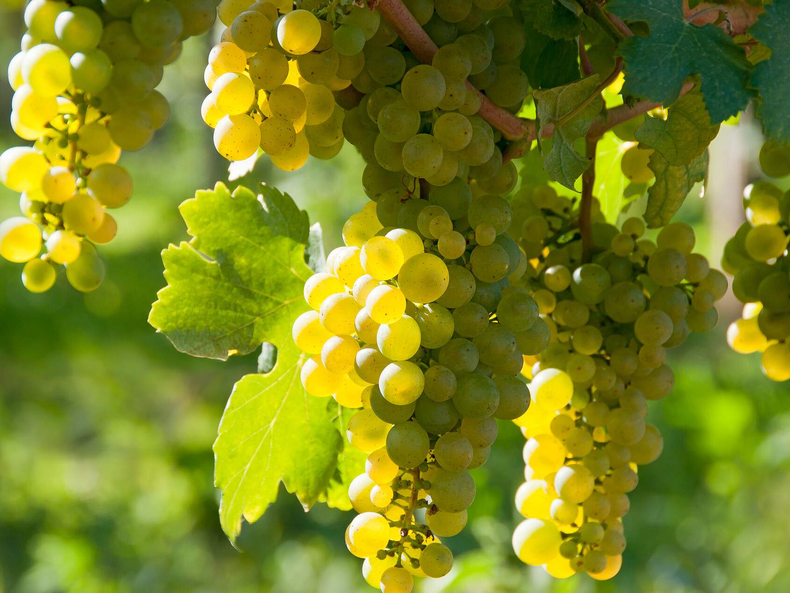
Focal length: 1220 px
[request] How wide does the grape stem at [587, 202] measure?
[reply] ~0.004 m
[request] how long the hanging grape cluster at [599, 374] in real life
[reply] ~0.124 m
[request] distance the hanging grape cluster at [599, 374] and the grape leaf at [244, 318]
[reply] ~0.127 m
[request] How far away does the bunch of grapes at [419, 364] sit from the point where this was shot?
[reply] ~0.367 m
